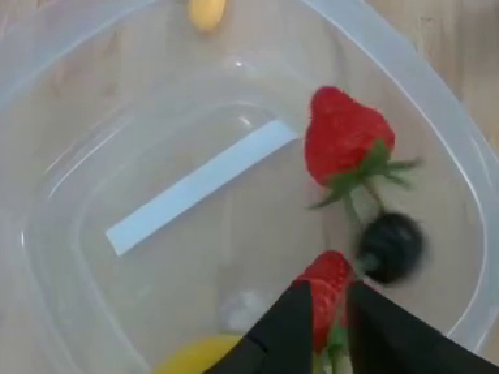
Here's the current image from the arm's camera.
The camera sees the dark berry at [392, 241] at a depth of 14.3 centimeters.
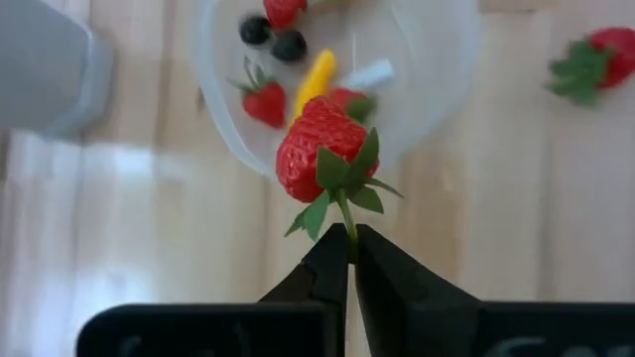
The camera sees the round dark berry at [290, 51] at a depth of 25.6 centimeters.
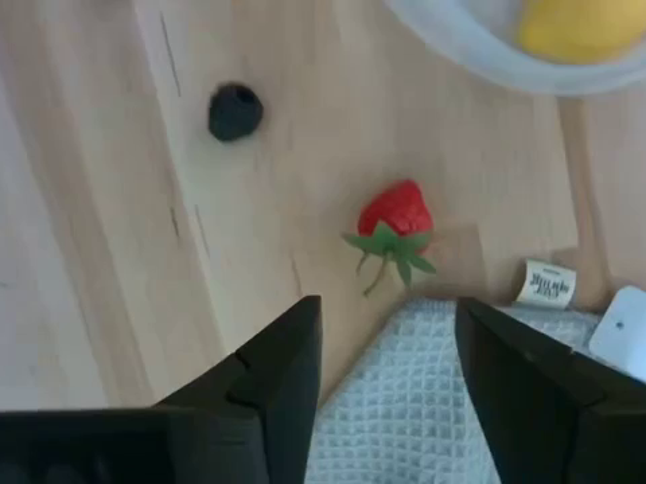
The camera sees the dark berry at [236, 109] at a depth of 19.1 centimeters.
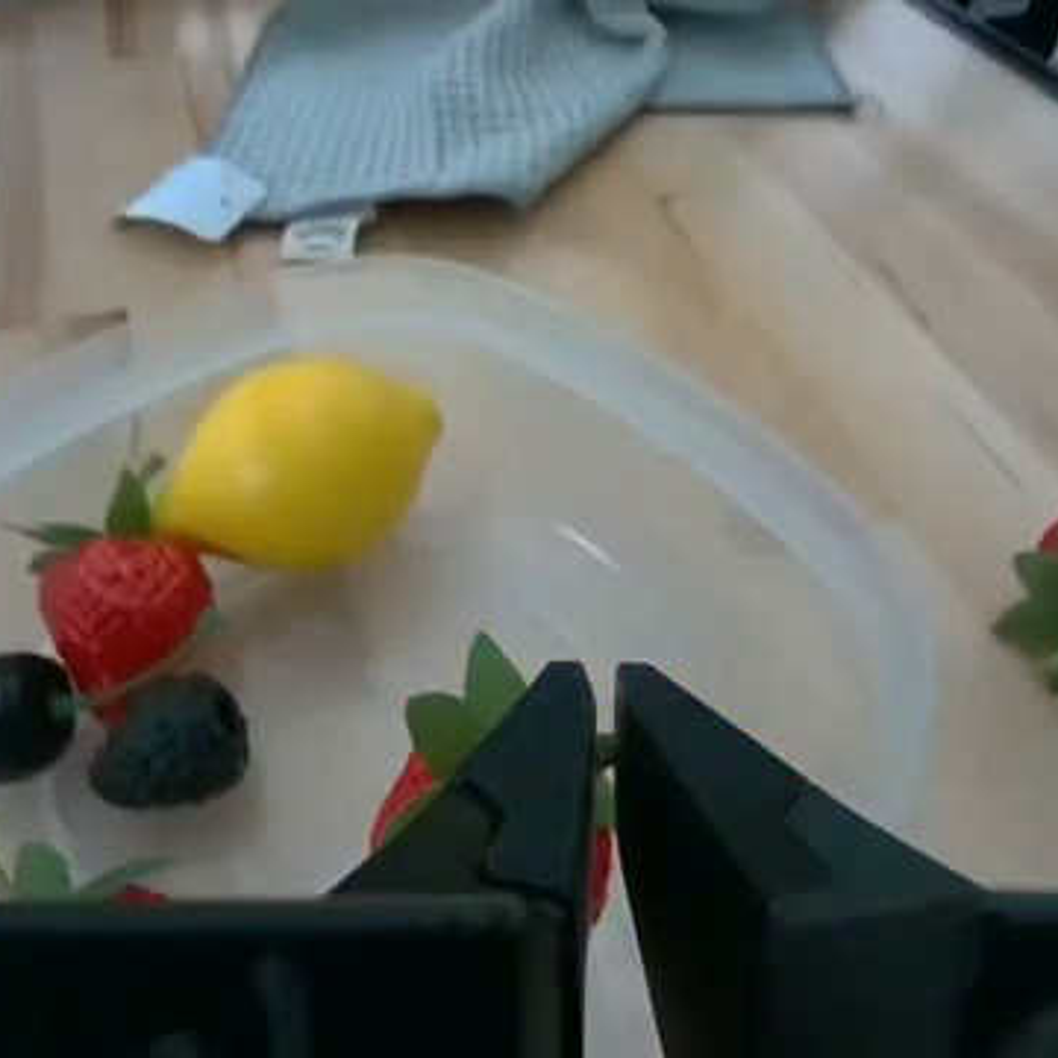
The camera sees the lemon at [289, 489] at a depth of 20.5 centimeters.
